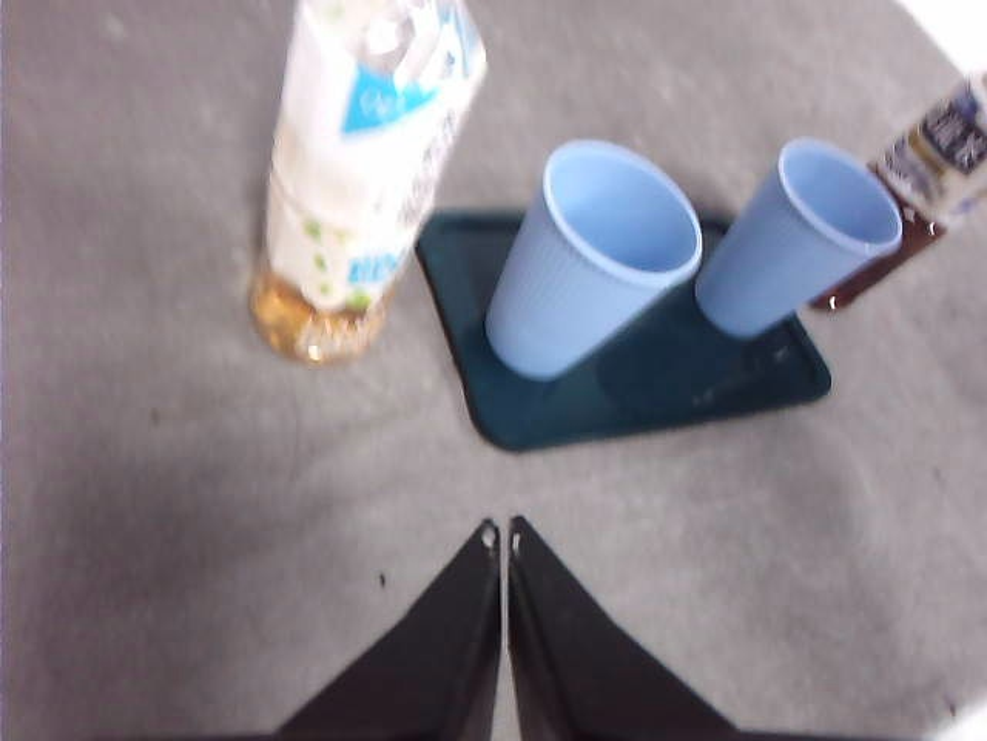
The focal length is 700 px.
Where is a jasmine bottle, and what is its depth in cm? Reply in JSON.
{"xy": [363, 172], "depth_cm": 24.6}
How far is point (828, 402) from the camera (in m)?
0.479
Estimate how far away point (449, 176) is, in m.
0.456
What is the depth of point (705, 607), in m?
0.360
